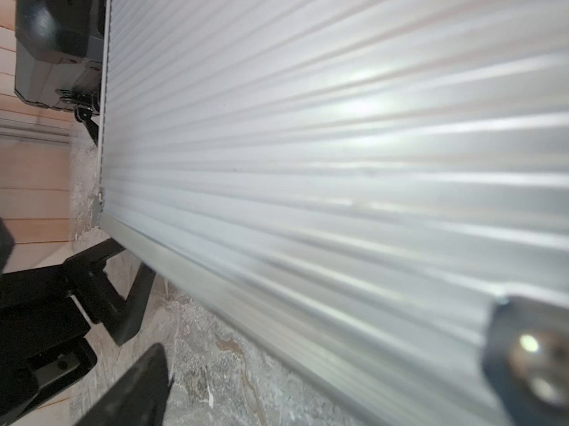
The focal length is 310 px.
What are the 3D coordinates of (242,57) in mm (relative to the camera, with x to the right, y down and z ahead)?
(-12, -41, 83)

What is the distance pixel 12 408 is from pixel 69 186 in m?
0.72

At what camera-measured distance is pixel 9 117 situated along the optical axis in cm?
71.3

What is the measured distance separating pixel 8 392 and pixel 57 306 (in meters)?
0.05

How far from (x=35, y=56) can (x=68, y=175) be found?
2.234 feet

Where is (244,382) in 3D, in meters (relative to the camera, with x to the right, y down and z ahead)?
(-0.022, 0.086, 0.175)

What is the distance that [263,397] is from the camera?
0.16 m

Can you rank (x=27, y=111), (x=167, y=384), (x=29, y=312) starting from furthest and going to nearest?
(x=27, y=111) → (x=29, y=312) → (x=167, y=384)

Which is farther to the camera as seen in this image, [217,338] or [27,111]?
[27,111]

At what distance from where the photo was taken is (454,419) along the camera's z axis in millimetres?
56

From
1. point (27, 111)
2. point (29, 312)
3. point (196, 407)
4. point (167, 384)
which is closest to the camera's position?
point (167, 384)

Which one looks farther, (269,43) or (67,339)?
(67,339)

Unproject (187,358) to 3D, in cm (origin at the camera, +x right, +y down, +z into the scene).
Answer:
(-7.0, 9.6, 22.8)

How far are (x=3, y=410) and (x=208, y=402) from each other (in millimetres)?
102

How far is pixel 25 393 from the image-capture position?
0.490 feet

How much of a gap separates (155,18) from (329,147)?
0.11 m

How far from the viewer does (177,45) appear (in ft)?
0.36

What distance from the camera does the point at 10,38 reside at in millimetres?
564

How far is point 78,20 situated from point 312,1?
18.8 centimetres

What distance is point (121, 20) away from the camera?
0.17m

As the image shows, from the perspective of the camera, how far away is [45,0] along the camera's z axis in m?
0.17

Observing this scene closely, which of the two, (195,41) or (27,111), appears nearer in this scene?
(195,41)

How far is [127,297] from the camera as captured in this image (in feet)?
0.66
